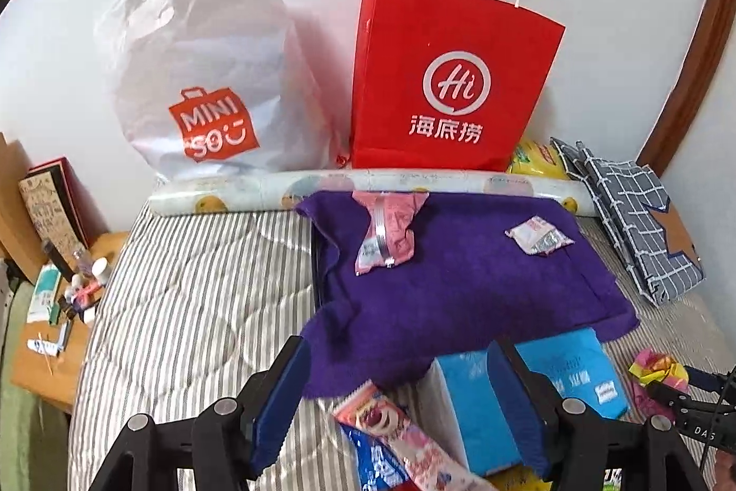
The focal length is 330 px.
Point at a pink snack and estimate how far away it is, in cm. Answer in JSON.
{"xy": [387, 230], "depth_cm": 30.2}
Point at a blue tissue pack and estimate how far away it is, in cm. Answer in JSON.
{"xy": [468, 414], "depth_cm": 18.3}
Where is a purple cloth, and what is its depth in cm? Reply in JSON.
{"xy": [458, 283], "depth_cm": 32.9}
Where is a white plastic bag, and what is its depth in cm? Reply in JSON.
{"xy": [205, 67], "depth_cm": 22.6}
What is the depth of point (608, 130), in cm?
54.4
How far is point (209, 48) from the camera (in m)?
0.210
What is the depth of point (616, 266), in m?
0.409
